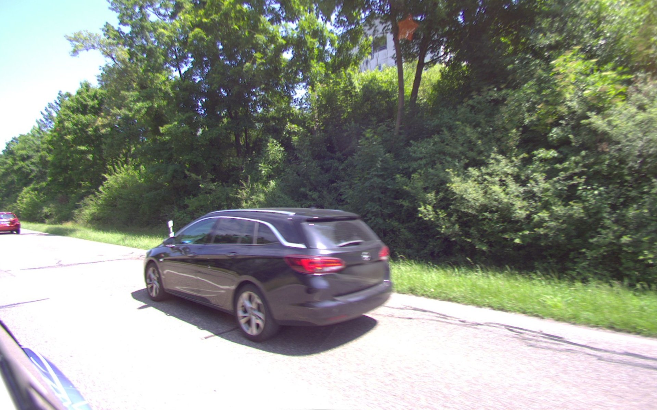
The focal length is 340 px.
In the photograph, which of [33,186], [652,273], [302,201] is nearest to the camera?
[652,273]

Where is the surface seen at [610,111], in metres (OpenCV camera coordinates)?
(5.77, -1.81, 6.85)

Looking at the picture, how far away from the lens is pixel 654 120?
592 centimetres

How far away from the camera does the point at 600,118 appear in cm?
681

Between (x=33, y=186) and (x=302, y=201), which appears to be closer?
(x=302, y=201)

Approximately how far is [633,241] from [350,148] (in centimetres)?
1110

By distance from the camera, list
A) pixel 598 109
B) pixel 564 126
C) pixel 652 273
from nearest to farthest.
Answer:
pixel 652 273 < pixel 598 109 < pixel 564 126

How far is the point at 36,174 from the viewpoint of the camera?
5209 centimetres

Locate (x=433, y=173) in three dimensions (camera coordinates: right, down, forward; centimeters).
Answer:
(289, -77, 897)

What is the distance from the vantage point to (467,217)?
8931 mm

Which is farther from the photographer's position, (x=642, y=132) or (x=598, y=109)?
(x=598, y=109)

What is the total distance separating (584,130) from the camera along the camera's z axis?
7.82m

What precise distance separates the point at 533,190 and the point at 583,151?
121 centimetres

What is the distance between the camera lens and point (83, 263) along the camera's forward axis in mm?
10712

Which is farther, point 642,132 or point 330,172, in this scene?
point 330,172

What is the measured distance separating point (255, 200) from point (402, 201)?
8.21 metres

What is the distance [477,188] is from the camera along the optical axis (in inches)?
308

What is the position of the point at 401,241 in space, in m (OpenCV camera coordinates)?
(0.65, 0.31, 2.85)

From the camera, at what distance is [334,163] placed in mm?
15040

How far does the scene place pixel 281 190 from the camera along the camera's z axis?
48.2ft

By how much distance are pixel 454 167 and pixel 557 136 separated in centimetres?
232

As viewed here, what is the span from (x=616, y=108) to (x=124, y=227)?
28.5 metres

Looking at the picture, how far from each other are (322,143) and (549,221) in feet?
31.9
